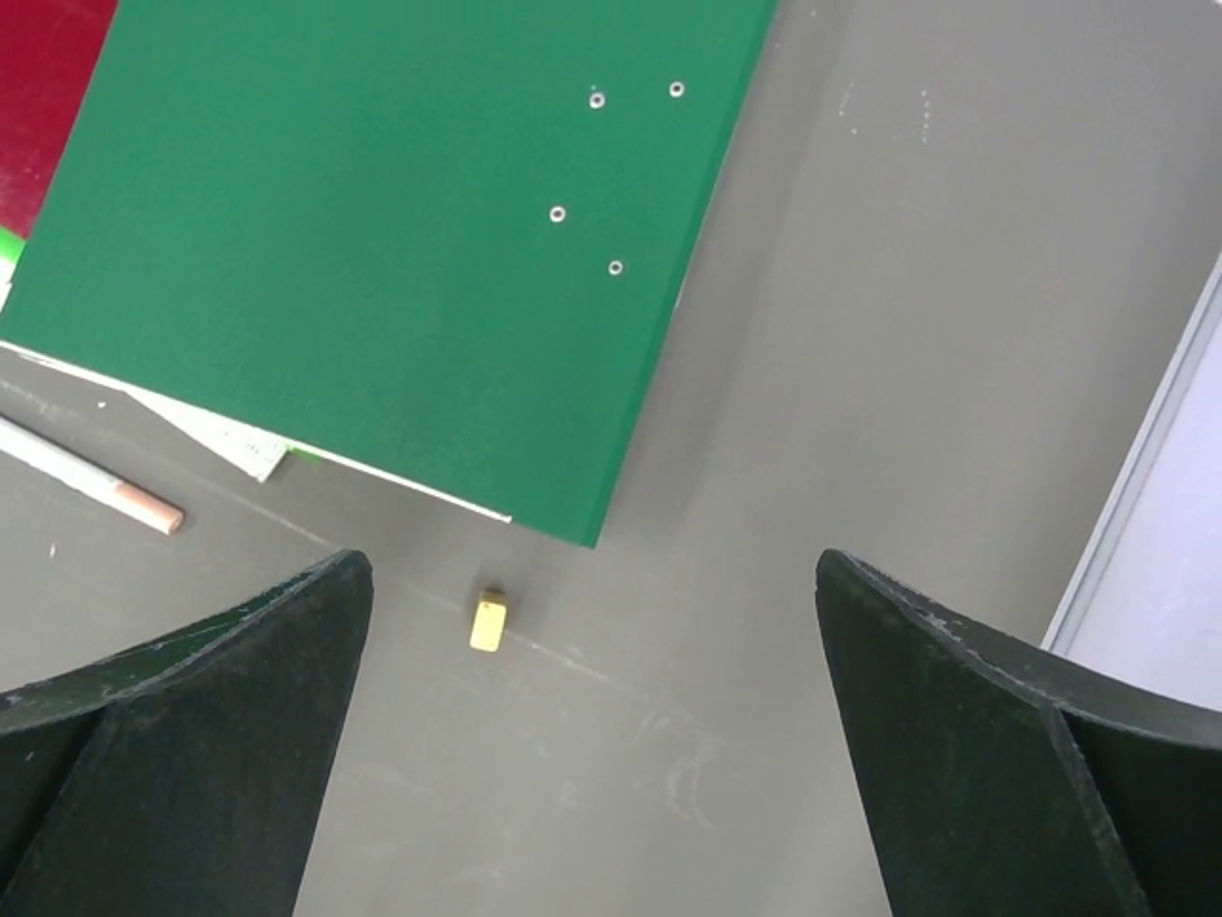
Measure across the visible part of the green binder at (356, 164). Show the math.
True size ≈ 28.1 cm
Edges: (93, 77), (684, 274)
Size in the image = sqrt((684 - 93)^2 + (274 - 77)^2) = 623 px
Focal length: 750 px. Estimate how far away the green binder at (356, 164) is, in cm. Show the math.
Depth = focal length * true size / size in the image = 750 * 28.1 / 623 = 33.8 cm
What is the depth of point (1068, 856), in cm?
7.0
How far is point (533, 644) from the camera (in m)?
0.386
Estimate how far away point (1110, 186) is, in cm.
43.7
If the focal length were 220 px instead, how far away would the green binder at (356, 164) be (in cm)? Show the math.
Depth = focal length * true size / size in the image = 220 * 28.1 / 623 = 9.9 cm
